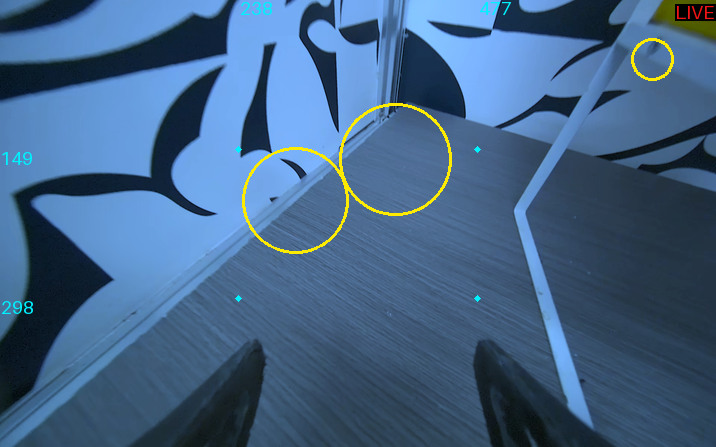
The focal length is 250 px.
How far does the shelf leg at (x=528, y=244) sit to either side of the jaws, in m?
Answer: Something like 0.161 m right.
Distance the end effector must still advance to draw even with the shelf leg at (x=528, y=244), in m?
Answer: I'd say 0.144 m.
